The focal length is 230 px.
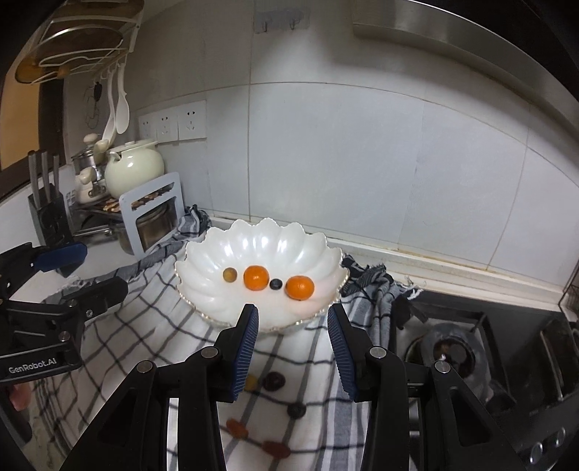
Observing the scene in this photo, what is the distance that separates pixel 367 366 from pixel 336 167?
0.39 meters

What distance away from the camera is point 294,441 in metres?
0.17

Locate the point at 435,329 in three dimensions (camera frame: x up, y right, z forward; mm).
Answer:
(-132, 211, 253)

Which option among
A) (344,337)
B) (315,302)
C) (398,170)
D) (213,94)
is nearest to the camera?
(344,337)

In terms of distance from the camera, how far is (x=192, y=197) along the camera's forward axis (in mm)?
551

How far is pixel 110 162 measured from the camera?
37.1 centimetres

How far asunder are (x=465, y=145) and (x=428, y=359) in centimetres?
37.2

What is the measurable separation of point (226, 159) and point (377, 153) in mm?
318

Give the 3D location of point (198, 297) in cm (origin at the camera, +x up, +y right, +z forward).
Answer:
(-9.7, -14.5, 32.8)

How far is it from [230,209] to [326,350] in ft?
1.27

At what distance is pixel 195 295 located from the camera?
325 millimetres

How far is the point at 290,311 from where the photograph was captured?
0.34 metres

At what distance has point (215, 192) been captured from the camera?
522 millimetres

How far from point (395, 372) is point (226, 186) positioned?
509 mm

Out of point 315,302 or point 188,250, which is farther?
point 188,250

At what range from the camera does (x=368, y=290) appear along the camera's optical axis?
37.4 centimetres

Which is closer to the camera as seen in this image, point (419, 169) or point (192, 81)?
point (419, 169)

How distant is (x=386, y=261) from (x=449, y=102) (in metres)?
0.35

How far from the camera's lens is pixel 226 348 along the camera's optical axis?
0.262 feet

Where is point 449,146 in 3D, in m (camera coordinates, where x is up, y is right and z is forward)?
(0.170, 0.293, 0.315)

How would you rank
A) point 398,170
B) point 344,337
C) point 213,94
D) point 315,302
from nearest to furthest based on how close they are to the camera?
point 344,337 → point 315,302 → point 398,170 → point 213,94

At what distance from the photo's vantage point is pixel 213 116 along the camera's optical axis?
42.9 centimetres
